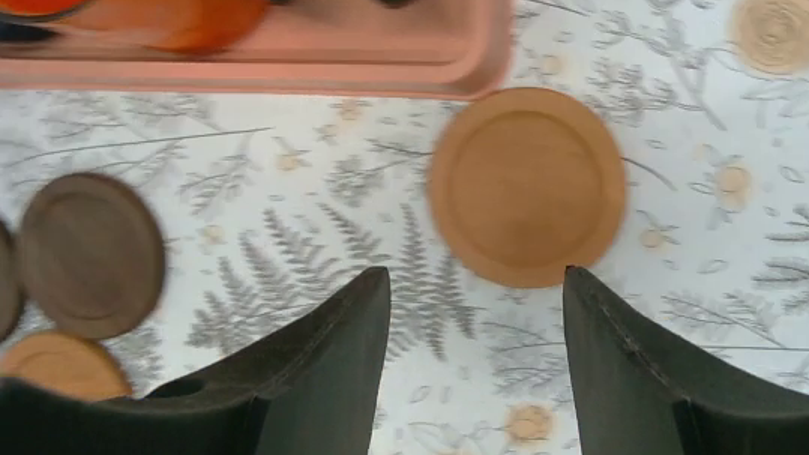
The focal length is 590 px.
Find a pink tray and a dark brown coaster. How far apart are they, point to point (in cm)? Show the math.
Pink tray: pixel (335, 42), depth ≈ 26.2 cm
Dark brown coaster: pixel (87, 241), depth ≈ 31.0 cm
Difference across the image ≈ 17.1 cm
Depth difference = 31.0 - 26.2 = 4.8 cm
Total distance = √(difference across the image² + depth difference²) = √(17.1² + 4.8²) = 17.8 cm
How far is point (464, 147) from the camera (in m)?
0.267
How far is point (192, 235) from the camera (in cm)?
30.5
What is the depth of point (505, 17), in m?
0.250
